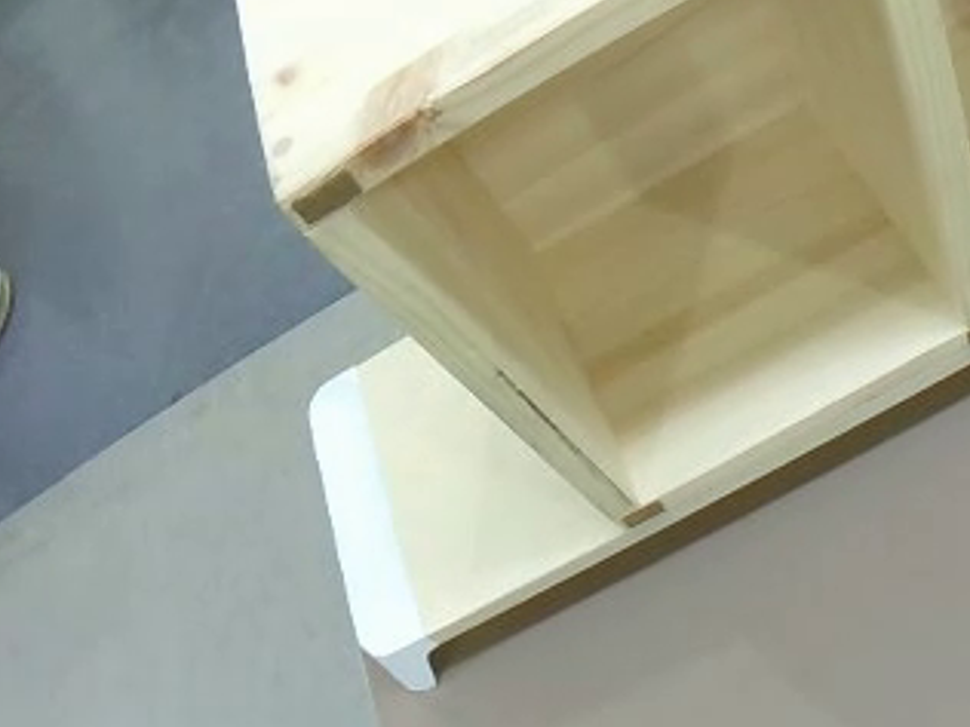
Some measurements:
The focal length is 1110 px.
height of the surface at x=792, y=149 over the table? roughly 6.8 cm
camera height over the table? roughly 53.4 cm
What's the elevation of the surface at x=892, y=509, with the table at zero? roughly 0.0 cm
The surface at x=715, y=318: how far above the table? roughly 7.0 cm
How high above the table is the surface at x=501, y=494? roughly 4.8 cm
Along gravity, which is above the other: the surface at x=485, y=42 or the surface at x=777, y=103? the surface at x=485, y=42
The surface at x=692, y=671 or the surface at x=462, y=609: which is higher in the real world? the surface at x=462, y=609
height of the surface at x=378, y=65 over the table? roughly 33.9 cm
